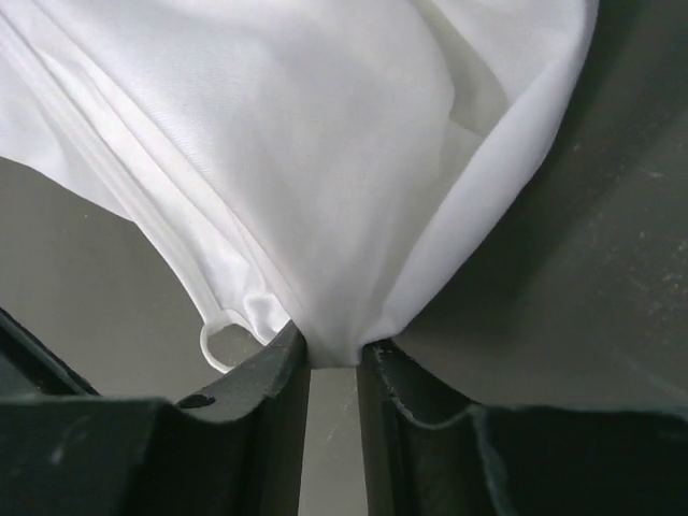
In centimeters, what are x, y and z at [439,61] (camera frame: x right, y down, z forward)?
(2.5, -5.1, 10.8)

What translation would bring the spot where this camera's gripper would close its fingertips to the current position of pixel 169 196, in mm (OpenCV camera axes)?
(-61, -44, 5)

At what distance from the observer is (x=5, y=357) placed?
0.960 ft

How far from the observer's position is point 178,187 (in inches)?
5.85

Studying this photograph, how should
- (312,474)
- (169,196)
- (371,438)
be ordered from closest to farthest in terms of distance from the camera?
(371,438)
(169,196)
(312,474)

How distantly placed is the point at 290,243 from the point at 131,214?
0.076m

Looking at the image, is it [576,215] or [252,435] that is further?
[576,215]

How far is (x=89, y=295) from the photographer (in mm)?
227

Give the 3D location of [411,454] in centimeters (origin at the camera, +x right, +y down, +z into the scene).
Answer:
(0.8, 2.3, 4.9)

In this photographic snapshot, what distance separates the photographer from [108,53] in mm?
126

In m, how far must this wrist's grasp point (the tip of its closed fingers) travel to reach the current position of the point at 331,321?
0.026

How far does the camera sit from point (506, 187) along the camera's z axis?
0.107 metres

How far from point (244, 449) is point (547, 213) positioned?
0.101 metres

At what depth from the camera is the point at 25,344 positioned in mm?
295

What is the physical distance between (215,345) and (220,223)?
65 mm

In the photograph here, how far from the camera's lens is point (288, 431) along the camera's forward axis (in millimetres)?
88

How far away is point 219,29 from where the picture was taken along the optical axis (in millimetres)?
119

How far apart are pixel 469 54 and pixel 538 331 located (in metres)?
0.080

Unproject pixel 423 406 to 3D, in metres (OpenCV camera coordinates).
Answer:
(0.013, 0.024, 0.070)

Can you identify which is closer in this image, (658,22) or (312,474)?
(658,22)

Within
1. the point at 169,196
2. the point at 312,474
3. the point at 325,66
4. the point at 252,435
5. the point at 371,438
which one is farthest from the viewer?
the point at 312,474

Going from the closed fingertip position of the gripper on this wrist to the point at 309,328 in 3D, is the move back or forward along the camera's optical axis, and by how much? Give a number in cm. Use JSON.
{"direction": "back", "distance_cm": 2.5}

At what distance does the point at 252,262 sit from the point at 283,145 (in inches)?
1.71

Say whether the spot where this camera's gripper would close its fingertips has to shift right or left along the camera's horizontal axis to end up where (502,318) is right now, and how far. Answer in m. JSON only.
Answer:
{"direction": "right", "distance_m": 0.052}

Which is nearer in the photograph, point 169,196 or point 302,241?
point 302,241

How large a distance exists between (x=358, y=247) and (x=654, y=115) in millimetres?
79

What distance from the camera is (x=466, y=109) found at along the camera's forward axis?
111 mm
